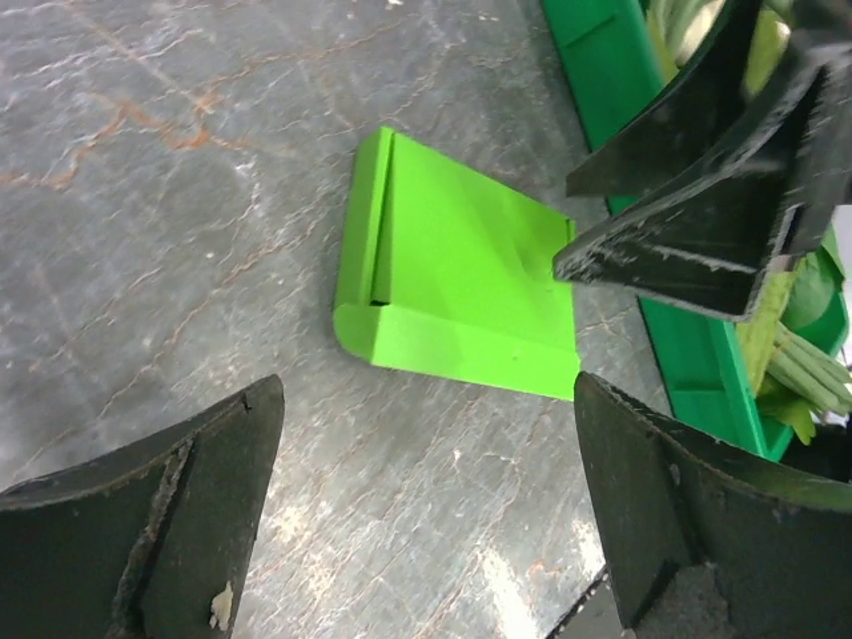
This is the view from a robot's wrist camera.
Along the gripper's forward direction, how far do the fingertips have left to the green crate at [610, 65]? Answer in cm.

24.1 centimeters

What lateral correction lines the TCP up with the green crate at [610, 65]? Answer in cm.

11.1 centimeters right

